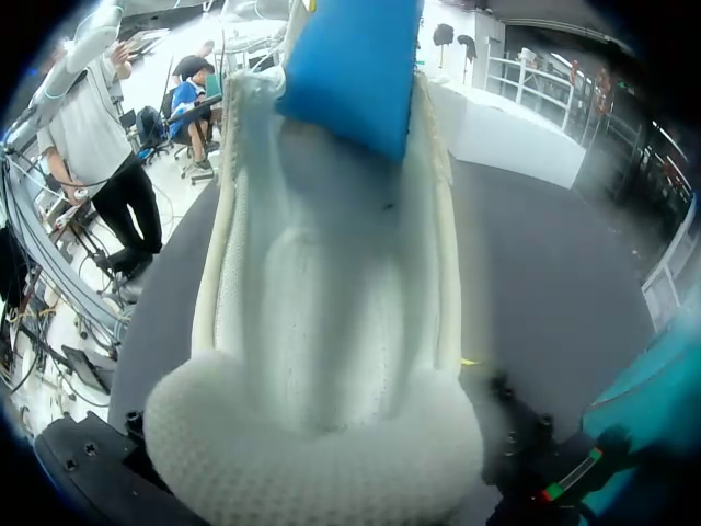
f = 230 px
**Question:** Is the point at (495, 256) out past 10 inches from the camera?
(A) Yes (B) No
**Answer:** B

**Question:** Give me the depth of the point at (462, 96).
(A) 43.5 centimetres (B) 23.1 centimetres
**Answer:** B

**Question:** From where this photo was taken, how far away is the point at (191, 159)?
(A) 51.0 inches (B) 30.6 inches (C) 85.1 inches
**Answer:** C

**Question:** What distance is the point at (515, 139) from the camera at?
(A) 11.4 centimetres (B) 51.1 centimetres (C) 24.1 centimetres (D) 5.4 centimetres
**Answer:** C

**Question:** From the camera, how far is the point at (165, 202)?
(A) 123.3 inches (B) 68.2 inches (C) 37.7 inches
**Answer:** B

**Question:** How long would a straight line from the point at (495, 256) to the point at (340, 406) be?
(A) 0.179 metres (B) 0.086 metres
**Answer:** A

